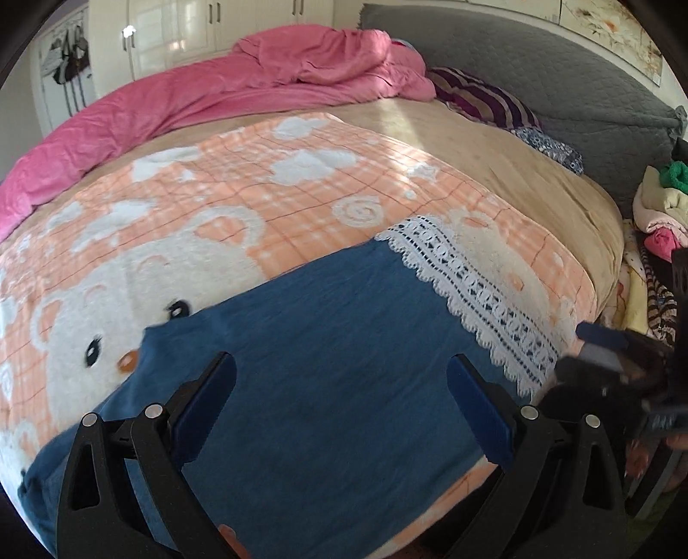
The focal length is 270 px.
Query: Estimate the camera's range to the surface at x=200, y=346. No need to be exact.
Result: 7 in.
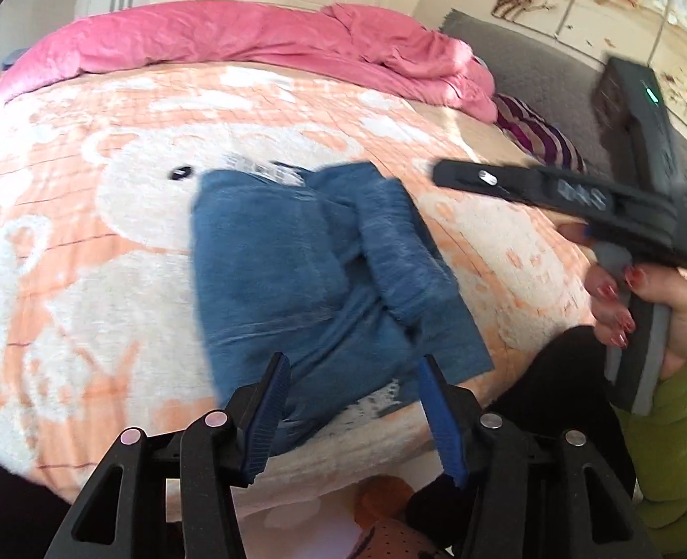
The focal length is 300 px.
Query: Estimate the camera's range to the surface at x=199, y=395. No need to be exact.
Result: 6 in.
